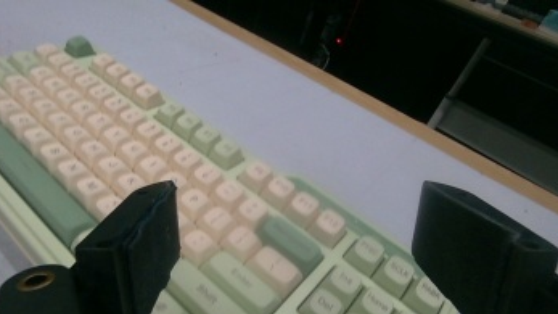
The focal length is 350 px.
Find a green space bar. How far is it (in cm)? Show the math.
Position in the image: (57, 206)
Edge pixels: (15, 186), (39, 163)
Apparent size = √((39 - 15)² + (186 - 163)²) = 33 px
Actual size ≈ 1.7 cm
Depth = focal length × actual size / apparent size = 350 × 1.7 / 33 = 18.0 cm
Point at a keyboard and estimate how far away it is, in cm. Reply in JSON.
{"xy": [299, 303], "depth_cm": 17.5}
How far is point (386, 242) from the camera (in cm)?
21.6
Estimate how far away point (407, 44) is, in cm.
154.1
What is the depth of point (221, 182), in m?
0.217
